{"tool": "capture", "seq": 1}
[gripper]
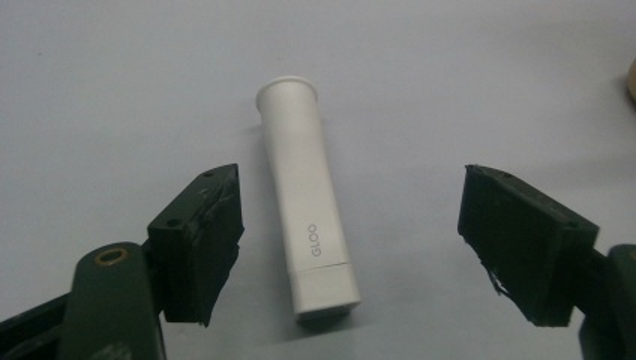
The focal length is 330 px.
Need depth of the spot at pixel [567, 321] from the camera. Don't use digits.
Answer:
Seven centimetres
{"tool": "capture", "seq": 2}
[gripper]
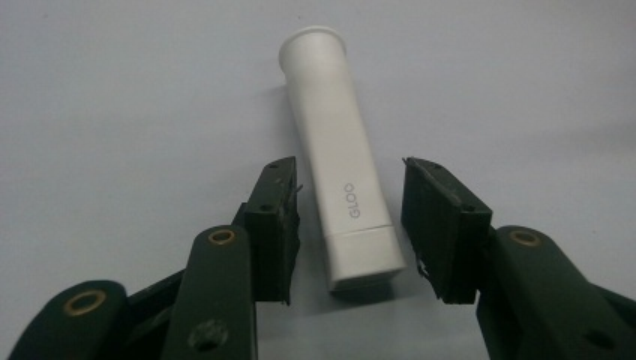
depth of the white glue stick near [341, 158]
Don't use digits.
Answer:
Ten centimetres
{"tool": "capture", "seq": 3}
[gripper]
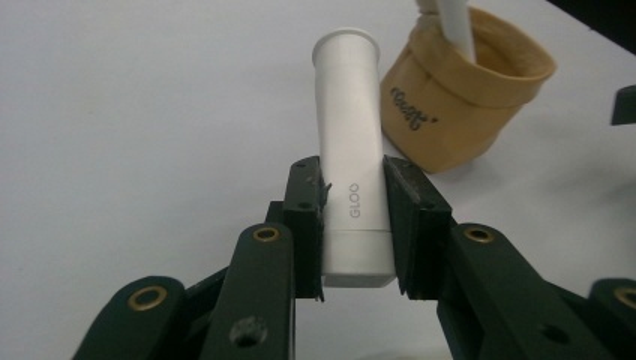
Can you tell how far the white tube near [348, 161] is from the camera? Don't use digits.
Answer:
Nine centimetres
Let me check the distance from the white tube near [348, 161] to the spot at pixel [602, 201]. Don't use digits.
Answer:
Twenty-four centimetres
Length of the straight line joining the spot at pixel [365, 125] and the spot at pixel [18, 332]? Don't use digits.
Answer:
Fifteen centimetres
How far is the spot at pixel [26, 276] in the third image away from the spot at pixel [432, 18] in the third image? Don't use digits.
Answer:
Twenty-two centimetres
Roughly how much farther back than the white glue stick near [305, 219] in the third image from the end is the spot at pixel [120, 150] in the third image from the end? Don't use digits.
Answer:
Four centimetres
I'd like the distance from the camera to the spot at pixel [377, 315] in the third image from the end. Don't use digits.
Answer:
Eleven centimetres
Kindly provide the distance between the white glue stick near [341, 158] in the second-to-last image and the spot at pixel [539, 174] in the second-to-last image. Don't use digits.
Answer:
Eight centimetres
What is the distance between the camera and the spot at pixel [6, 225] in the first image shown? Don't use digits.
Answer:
Twelve centimetres
